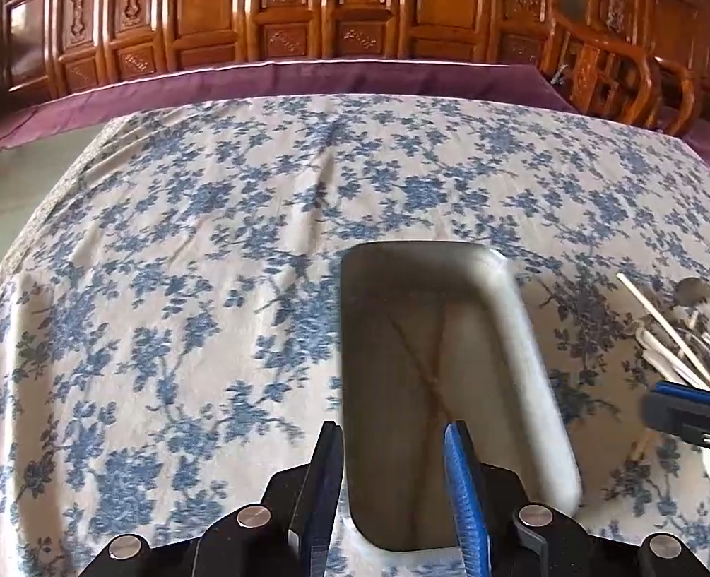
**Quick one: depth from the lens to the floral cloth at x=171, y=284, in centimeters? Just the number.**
35.9

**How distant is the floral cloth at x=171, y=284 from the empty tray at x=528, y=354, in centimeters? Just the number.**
29.3

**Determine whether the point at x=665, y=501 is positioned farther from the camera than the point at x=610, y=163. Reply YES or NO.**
NO

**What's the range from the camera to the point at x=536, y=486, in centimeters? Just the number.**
23.3

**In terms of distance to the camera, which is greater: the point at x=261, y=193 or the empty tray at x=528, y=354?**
point at x=261, y=193

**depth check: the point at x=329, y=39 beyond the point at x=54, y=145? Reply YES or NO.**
YES

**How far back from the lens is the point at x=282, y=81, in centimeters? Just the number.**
99.0

